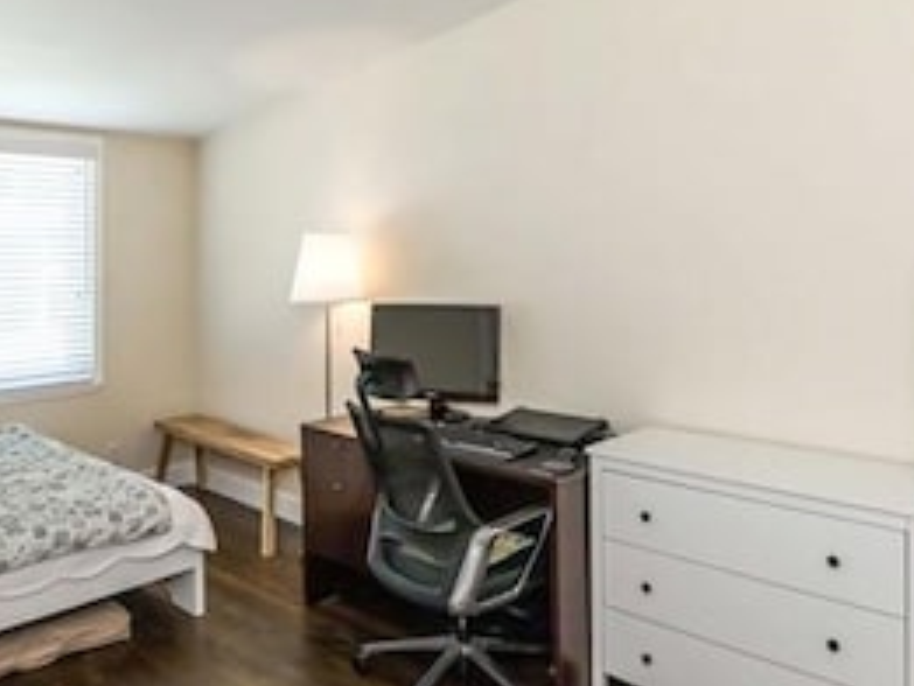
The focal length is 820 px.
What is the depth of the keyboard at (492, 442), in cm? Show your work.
Edges: (440, 435), (533, 448)
Physical size ≈ 32.6 cm
Size in the image = √((533 − 440)² + (448 − 435)²) = 94 px
Depth = focal length × physical size / size in the image = 820 × 32.6 / 94 = 284.4 cm
